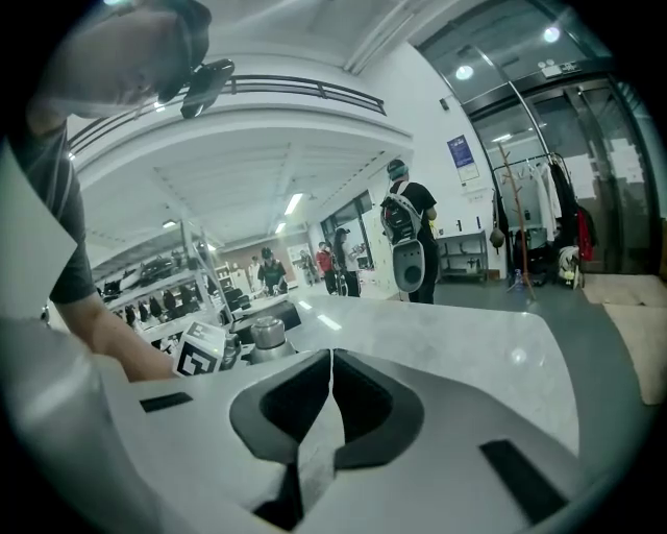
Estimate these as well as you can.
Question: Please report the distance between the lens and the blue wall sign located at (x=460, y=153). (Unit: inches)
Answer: 63.5 in

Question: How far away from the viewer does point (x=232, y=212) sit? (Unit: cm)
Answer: 351.5 cm

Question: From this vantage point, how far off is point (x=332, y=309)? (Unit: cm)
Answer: 64.0 cm

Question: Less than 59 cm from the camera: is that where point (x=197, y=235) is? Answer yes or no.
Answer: No

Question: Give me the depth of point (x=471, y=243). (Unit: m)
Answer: 1.869 m

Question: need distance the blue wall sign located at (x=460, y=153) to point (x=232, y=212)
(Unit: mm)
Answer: 4834 mm

